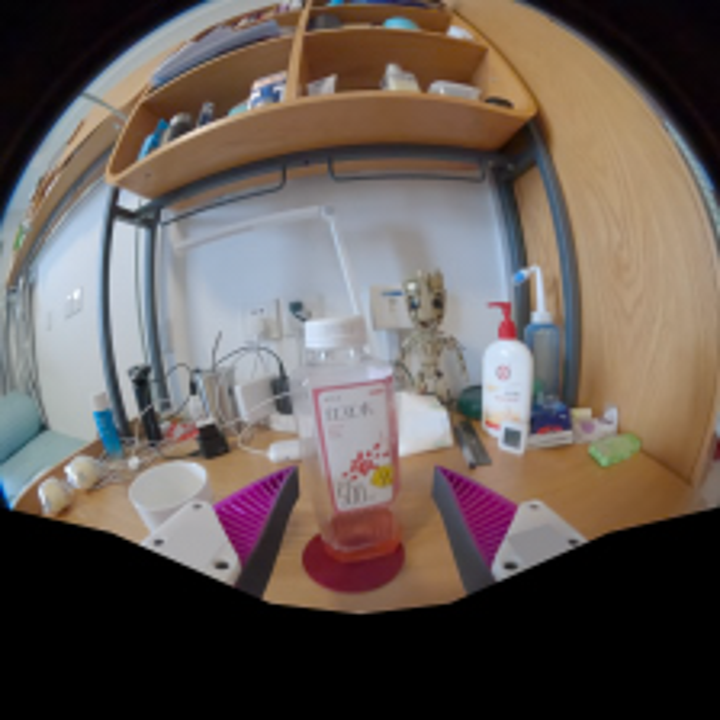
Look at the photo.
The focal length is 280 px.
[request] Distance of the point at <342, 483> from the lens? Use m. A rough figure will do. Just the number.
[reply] 0.17
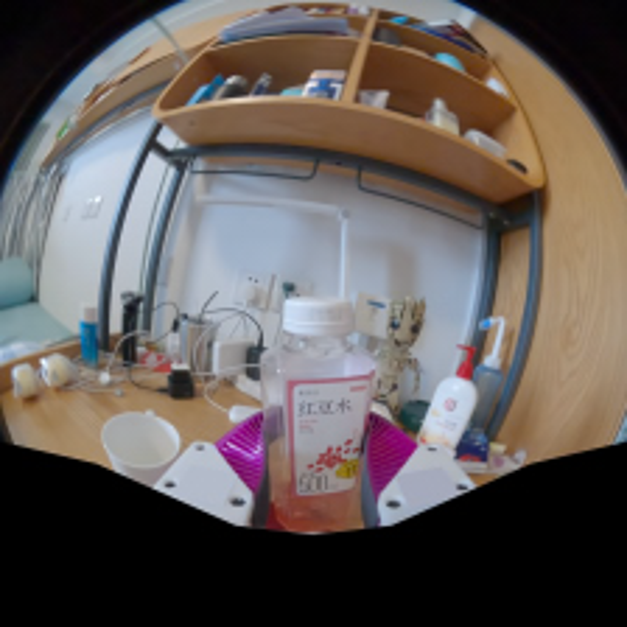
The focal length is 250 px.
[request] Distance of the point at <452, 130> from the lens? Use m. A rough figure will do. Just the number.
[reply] 0.25
